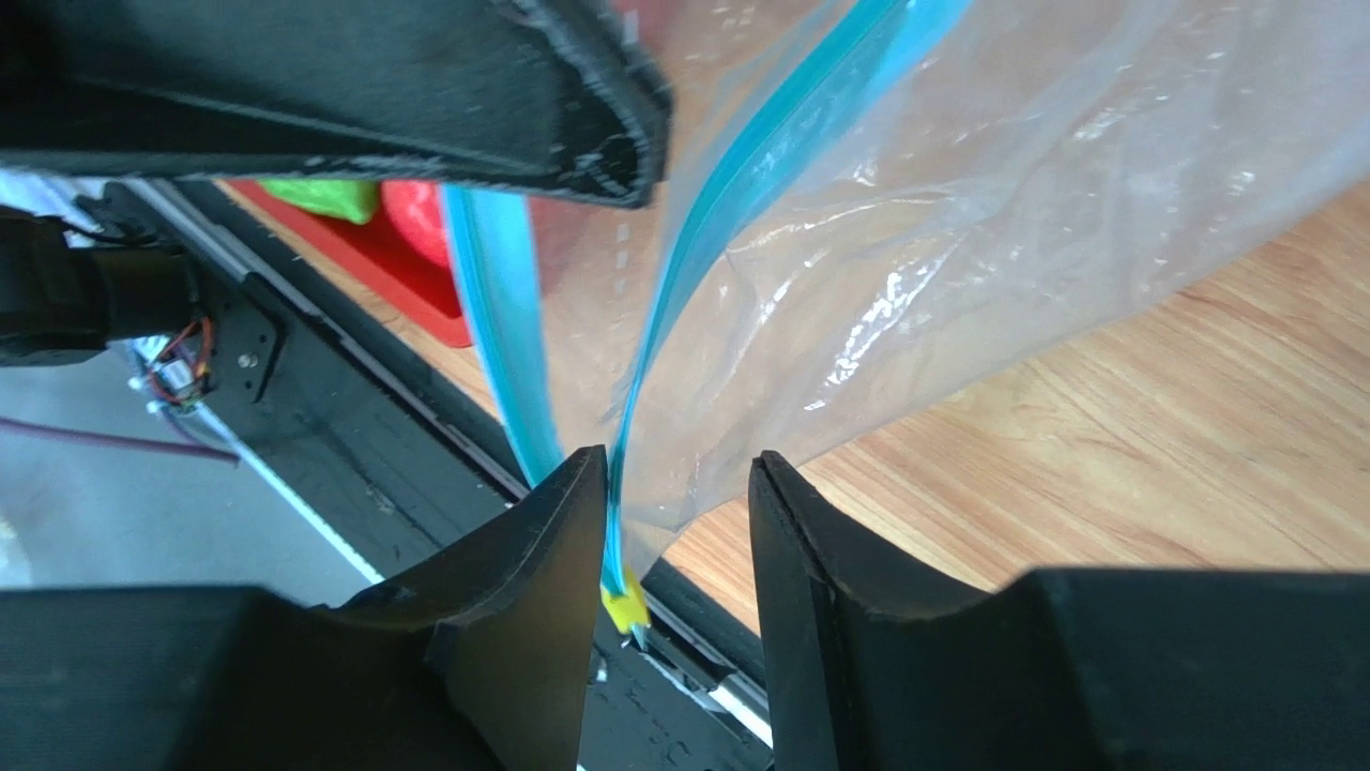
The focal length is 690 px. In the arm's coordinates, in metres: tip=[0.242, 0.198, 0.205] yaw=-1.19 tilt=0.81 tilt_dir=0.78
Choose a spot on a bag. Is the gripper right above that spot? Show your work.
Bag: pixel (968, 172)
Where the gripper would land: (832, 360)
Offset right in the image ≈ 0.055 m
Offset up in the image ≈ 0.081 m
Image right, in the arm's axes = (cos(yaw), sin(yaw)) = (cos(-1.19), sin(-1.19)) = (0.372, -0.928)
Image up, in the arm's axes = (-sin(yaw), cos(yaw)) = (0.928, 0.372)
Move = offset right × image right + offset up × image up = 0.055 × (0.372, -0.928) + 0.081 × (0.928, 0.372) = (0.096, -0.021) m
Target = tip + move = (0.242, 0.198) + (0.096, -0.021) = (0.338, 0.177) m
Length of the move = √(0.096² + (-0.021)²) = 0.098 m
Lined up (within 0.02 m)? 0.098 ≥ 0.02, so no
